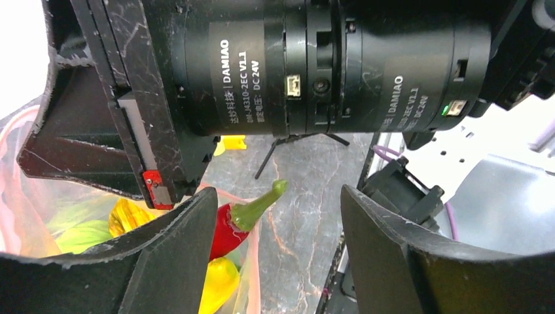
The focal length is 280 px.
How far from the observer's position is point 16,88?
595 mm

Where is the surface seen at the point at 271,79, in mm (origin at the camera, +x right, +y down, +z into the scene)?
(-4, -26, 93)

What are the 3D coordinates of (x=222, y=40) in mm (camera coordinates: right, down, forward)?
(-19, -38, 91)

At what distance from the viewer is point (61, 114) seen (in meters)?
0.123

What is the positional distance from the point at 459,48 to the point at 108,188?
15.1 centimetres

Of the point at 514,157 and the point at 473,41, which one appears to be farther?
the point at 514,157

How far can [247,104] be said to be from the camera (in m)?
0.099

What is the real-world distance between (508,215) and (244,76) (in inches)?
20.59

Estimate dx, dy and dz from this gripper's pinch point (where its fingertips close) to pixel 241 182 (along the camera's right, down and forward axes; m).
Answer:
(-0.066, 0.023, 0.328)

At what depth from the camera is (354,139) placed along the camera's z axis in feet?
1.793

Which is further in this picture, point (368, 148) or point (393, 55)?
point (368, 148)

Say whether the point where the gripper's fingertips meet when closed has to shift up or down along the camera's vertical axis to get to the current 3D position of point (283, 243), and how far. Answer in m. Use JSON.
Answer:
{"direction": "down", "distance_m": 0.105}

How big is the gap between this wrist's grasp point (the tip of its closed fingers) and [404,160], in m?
0.207

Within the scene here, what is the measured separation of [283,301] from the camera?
0.361 m

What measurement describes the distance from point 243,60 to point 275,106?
1.9 centimetres

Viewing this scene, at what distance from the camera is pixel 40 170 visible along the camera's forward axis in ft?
0.454

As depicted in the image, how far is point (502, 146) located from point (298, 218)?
425 mm

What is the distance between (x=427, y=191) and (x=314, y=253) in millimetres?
181

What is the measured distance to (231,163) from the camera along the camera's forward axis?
19.80 inches

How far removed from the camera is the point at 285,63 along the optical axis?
9.1 centimetres

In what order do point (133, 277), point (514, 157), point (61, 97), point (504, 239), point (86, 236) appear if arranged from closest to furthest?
point (133, 277)
point (61, 97)
point (86, 236)
point (504, 239)
point (514, 157)

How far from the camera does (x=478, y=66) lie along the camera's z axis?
0.292 ft

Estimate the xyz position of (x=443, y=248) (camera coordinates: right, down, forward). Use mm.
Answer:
(40, 23, 70)

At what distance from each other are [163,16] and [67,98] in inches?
2.59

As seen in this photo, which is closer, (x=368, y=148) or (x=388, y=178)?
(x=388, y=178)

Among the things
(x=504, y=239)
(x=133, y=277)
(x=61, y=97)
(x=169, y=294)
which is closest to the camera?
(x=133, y=277)

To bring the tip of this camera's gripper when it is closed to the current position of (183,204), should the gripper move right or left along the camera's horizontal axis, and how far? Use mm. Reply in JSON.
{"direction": "left", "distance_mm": 38}
